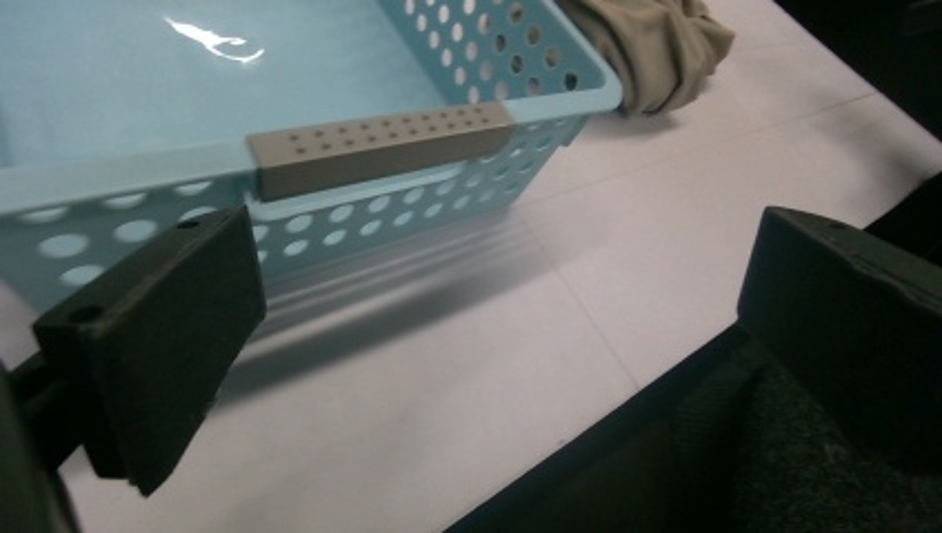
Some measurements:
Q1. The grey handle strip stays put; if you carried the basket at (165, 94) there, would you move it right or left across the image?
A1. right

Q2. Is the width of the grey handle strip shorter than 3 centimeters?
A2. yes

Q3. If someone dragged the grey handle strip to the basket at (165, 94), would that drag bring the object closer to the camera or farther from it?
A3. farther

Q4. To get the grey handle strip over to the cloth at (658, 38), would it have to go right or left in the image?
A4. right

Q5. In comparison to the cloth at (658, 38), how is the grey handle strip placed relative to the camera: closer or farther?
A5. closer

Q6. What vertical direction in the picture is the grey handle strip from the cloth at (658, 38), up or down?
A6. down

